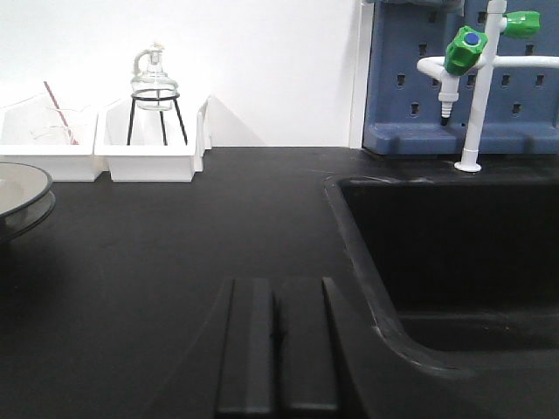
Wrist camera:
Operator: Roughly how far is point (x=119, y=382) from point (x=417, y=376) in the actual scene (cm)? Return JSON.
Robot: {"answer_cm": 30.8}
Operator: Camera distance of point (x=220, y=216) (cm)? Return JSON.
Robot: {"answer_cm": 60.1}
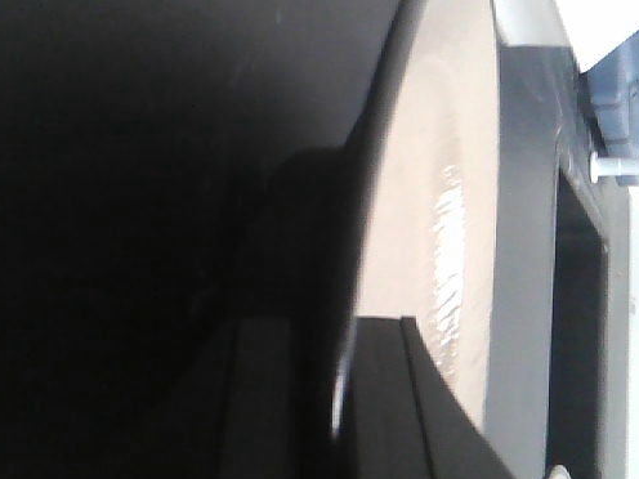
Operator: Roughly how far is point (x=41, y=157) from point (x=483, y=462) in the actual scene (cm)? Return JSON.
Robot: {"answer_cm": 9.8}
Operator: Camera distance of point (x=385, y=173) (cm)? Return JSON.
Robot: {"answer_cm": 18.9}
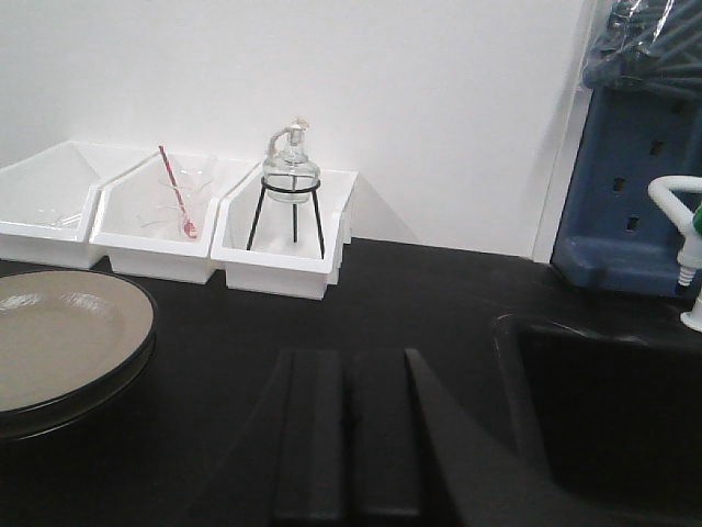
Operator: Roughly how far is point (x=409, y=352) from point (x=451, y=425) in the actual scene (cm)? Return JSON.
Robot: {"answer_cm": 2.6}
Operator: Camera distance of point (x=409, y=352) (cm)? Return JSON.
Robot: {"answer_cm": 11.3}
